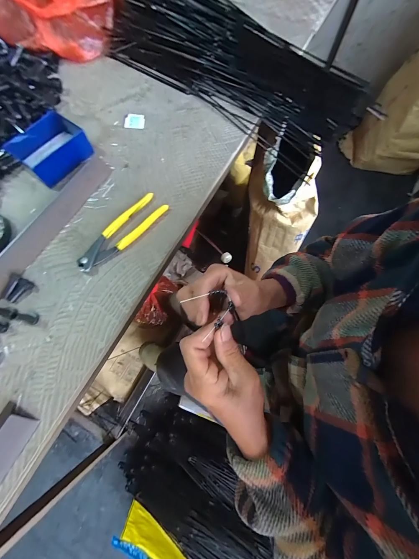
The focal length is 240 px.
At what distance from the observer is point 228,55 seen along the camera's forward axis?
1.628 ft

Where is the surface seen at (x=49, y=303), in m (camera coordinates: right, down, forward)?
(-0.233, 0.035, 0.348)

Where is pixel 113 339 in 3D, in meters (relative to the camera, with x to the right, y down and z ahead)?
(-0.134, 0.084, 0.335)

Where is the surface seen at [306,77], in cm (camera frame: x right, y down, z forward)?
(19.0, -39.4, 46.5)

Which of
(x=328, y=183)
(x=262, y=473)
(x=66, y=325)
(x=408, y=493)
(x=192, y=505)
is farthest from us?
(x=328, y=183)

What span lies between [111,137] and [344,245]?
46.1cm

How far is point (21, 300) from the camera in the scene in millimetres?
353

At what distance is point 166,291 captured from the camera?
106.9 cm

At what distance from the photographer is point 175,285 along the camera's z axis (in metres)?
1.118

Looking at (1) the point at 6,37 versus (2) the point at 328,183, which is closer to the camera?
(1) the point at 6,37

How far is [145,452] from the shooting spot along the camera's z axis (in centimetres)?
89.8

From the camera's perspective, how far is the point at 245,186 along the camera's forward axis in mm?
1096

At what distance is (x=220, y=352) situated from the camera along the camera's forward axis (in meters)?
0.212

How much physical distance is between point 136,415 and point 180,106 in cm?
111.0

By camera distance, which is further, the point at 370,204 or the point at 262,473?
the point at 370,204

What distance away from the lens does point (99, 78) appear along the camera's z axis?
0.514 meters

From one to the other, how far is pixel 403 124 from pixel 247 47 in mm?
1043

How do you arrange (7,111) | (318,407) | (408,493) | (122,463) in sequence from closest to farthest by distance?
(408,493)
(318,407)
(7,111)
(122,463)

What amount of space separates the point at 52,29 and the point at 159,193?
1.483 ft

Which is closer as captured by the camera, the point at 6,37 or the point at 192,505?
the point at 6,37

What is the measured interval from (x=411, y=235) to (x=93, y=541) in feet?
4.621

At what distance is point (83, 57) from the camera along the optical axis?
0.535m

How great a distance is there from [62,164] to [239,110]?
354 mm
